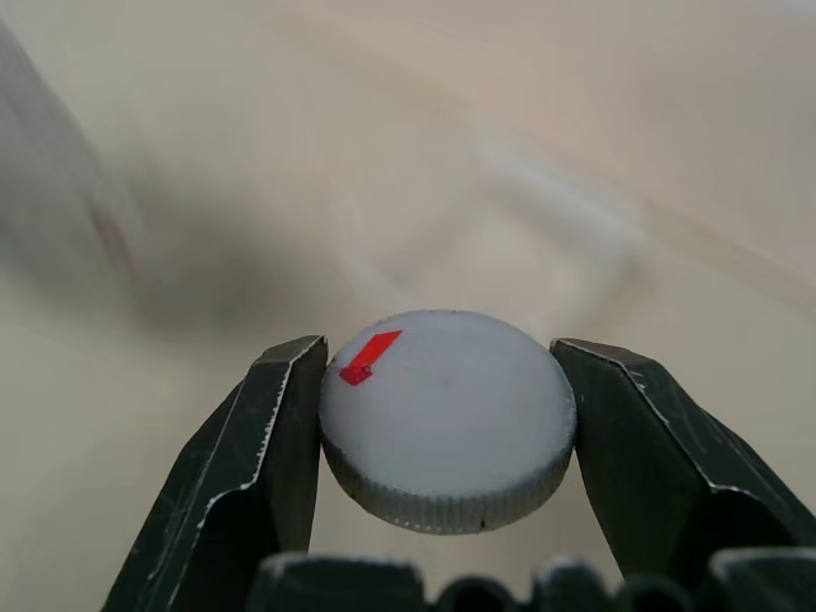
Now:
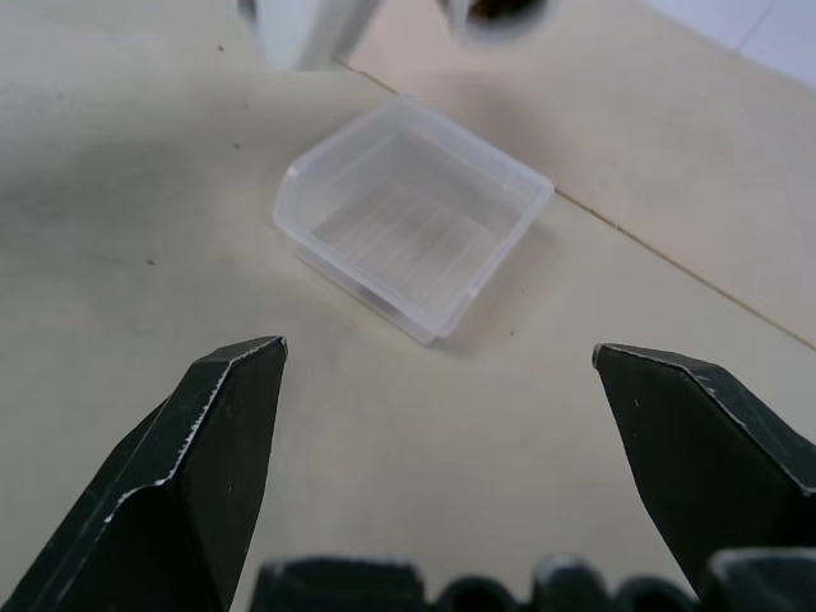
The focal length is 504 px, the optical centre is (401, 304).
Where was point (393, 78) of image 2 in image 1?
[483, 94]
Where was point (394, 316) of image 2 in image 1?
hidden
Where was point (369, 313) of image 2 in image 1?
hidden
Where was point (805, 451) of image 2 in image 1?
on the gripper
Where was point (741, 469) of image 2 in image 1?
on the gripper
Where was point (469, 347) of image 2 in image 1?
hidden
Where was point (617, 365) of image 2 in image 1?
on the gripper
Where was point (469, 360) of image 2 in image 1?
hidden
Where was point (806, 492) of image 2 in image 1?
on the gripper
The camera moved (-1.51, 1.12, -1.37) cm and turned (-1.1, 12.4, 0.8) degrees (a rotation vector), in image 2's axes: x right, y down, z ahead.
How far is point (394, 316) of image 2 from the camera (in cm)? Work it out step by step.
In image 1: hidden, so can't triangulate
Estimated depth ≈ 25.2 cm
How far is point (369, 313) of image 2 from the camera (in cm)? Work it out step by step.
In image 1: hidden, so can't triangulate
Estimated depth ≈ 25.5 cm
